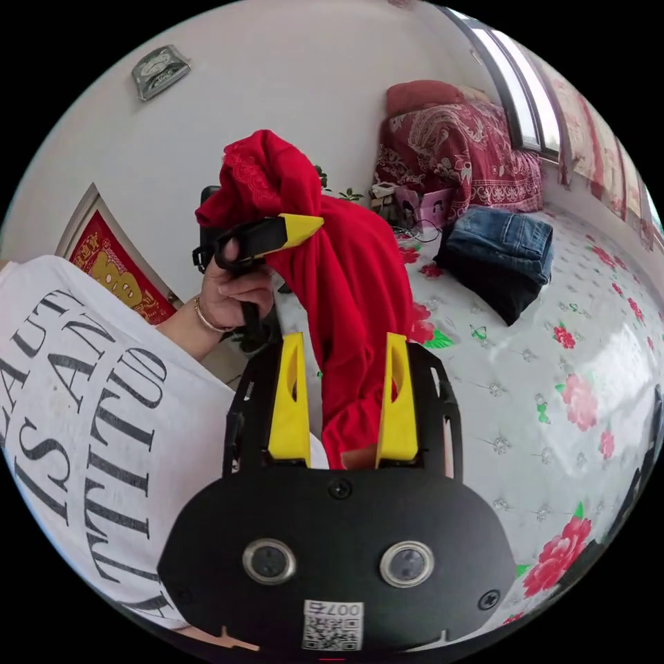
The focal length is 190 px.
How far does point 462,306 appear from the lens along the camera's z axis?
50.5 centimetres

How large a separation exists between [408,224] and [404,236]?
0.107 m

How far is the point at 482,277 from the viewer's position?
471 mm

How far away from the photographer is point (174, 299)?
125.9 cm

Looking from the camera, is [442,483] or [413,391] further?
[413,391]

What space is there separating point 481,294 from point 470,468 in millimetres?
491

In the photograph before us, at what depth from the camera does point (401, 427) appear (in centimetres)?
6.4

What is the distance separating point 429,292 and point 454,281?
4.25 inches

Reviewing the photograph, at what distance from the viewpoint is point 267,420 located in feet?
0.226

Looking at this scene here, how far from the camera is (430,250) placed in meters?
0.727

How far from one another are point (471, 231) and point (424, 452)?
0.696 meters

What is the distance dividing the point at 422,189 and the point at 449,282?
0.636m

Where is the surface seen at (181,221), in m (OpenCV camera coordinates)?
(-0.840, -0.656, 0.791)

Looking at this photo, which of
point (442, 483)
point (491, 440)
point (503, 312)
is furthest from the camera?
point (503, 312)

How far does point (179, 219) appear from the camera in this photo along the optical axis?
2.553 ft

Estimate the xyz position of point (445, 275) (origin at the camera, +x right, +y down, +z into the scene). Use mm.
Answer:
(417, -222, 606)

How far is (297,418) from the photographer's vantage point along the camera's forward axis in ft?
0.230

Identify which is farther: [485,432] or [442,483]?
[485,432]

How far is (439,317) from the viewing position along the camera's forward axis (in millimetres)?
513

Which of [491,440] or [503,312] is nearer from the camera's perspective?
[491,440]

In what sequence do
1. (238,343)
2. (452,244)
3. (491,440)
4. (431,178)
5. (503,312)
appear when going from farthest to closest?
1. (238,343)
2. (431,178)
3. (452,244)
4. (503,312)
5. (491,440)

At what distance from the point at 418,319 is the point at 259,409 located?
0.552 metres

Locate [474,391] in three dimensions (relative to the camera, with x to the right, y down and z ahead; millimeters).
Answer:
(324, 121, 354)
